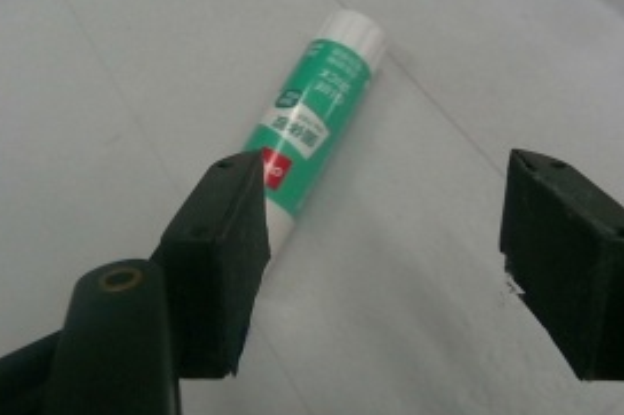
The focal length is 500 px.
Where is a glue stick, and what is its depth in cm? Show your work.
Position in the image: (310, 113)
Opposite edges: (269, 109), (334, 144)
Size in pixels = √((334 - 269)² + (144 - 109)²) = 74 px
True size ≈ 2.3 cm
Depth = focal length · true size / size in pixels = 500 · 2.3 / 74 = 15.5 cm
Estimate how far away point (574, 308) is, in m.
0.08
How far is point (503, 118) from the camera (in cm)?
17.5
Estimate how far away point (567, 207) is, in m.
0.08
